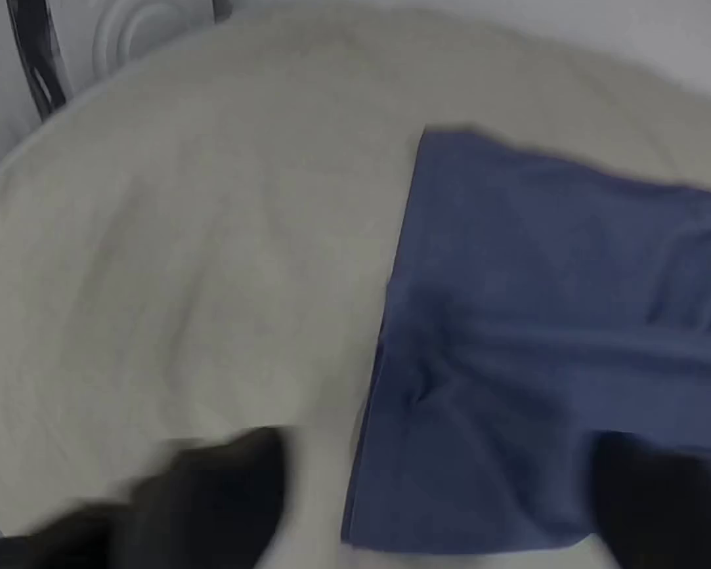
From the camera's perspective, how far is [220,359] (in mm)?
220

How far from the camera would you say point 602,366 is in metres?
0.192

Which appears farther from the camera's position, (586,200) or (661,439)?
(586,200)

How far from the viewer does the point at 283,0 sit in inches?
38.15

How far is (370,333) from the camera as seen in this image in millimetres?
223

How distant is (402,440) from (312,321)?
0.089 metres

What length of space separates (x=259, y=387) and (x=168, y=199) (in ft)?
0.678

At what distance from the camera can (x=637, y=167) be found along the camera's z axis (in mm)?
320

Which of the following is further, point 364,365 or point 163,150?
point 163,150

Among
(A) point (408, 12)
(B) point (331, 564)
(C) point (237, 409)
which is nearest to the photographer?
(B) point (331, 564)

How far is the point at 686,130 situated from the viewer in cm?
39.3

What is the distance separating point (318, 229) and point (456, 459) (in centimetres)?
18.5

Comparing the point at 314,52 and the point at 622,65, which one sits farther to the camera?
the point at 622,65

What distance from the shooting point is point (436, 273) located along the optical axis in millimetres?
247

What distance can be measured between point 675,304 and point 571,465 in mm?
160

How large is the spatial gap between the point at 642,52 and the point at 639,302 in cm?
93.1

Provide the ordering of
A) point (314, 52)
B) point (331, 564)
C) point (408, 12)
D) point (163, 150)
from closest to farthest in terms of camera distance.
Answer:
point (331, 564), point (163, 150), point (314, 52), point (408, 12)

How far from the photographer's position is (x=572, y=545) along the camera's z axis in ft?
0.448

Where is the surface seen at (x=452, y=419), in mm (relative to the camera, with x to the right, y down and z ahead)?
(49, 73, 187)

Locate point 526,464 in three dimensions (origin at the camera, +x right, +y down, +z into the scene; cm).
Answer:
(8.4, 9.6, 16.6)

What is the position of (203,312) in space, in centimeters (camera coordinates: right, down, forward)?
(-10.2, 1.9, 24.1)

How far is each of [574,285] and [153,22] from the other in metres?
1.142

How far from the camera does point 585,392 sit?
0.184m
